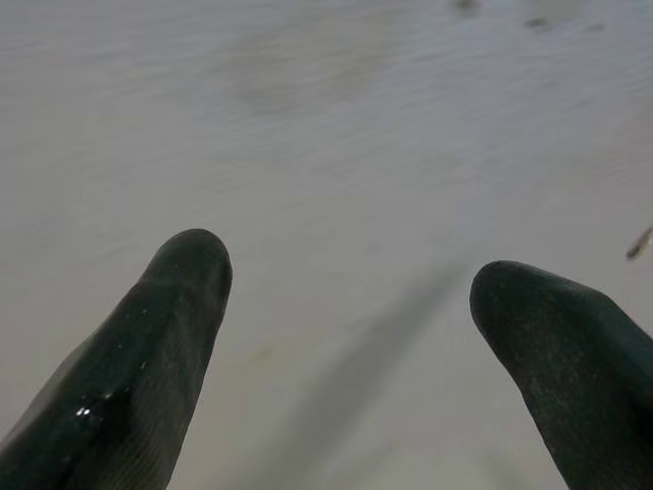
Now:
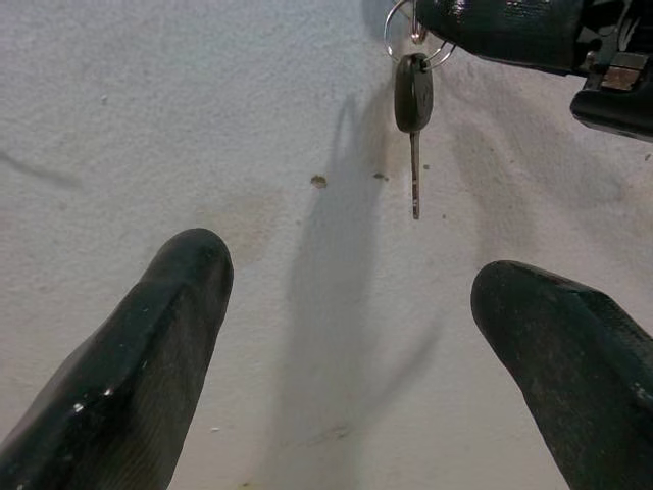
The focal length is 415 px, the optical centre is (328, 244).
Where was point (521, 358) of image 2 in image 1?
on the gripper
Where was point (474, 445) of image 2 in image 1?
hidden
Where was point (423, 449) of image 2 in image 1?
[468, 355]
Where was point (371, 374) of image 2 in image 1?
[460, 263]
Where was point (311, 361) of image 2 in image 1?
[410, 231]
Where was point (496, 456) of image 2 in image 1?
hidden
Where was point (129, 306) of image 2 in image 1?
on the gripper
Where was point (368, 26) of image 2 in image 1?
out of view
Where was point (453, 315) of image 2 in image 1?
[566, 224]
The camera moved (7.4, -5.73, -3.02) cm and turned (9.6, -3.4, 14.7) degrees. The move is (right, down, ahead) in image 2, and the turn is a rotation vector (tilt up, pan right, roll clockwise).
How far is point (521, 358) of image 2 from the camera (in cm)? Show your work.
In image 1: it moves with the camera, so can't triangulate
Depth by eye ≈ 8.5 cm
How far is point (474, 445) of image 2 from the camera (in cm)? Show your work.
In image 1: hidden, so can't triangulate
Depth by eye ≈ 32.8 cm
